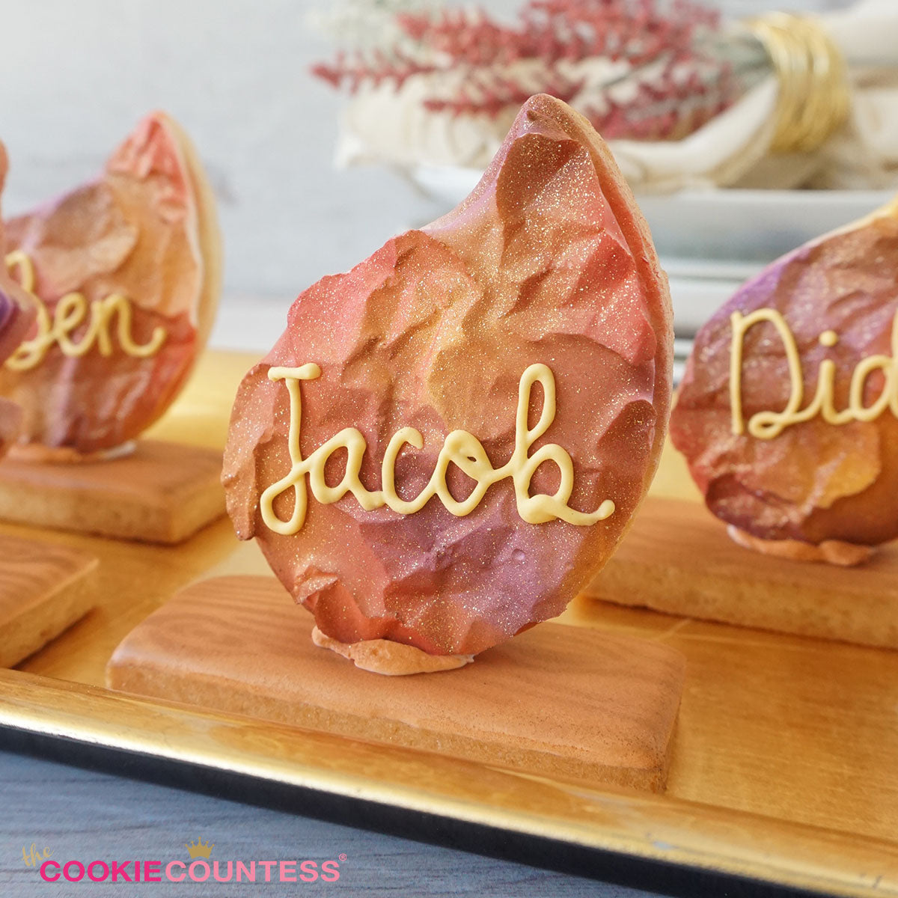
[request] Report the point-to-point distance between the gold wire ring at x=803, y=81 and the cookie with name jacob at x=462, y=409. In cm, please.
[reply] 23.8 cm
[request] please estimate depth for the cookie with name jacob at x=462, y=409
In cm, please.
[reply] 25.5 cm
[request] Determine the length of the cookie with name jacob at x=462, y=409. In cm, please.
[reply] 8.8 cm
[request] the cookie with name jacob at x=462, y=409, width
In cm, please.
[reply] 6.2 cm
